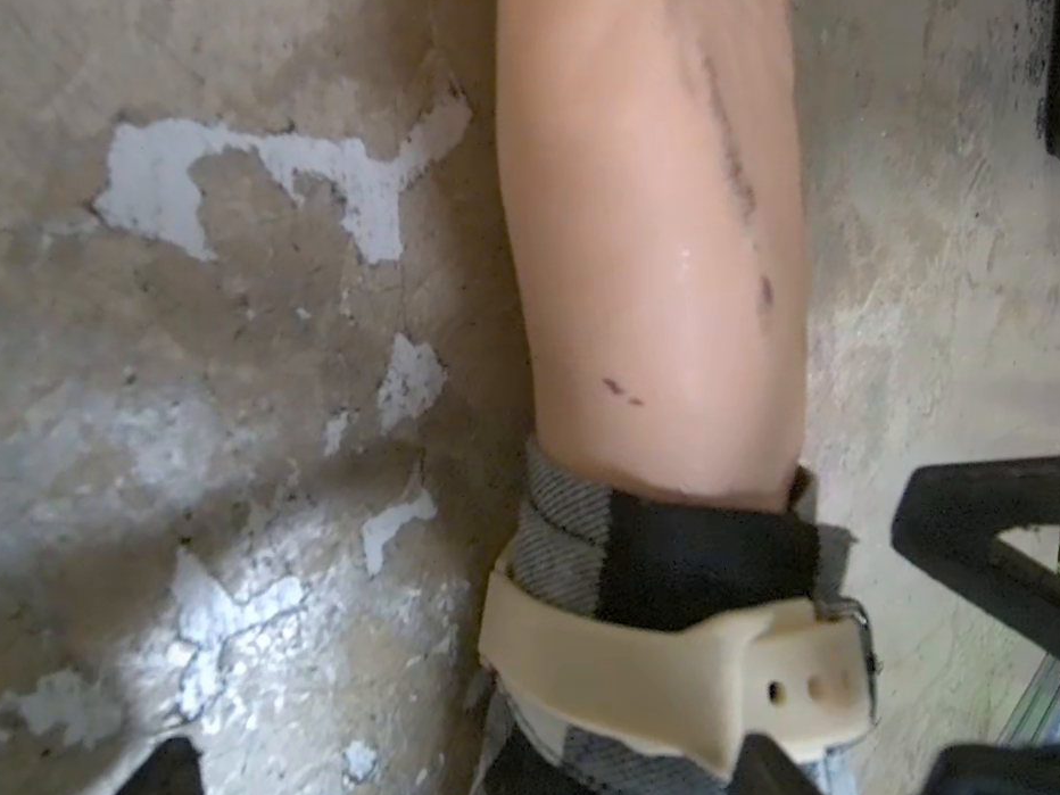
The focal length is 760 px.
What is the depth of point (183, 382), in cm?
10.3
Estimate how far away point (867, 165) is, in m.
0.246
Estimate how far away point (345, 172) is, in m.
0.116
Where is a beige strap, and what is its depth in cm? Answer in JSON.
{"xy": [761, 670], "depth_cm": 10.4}
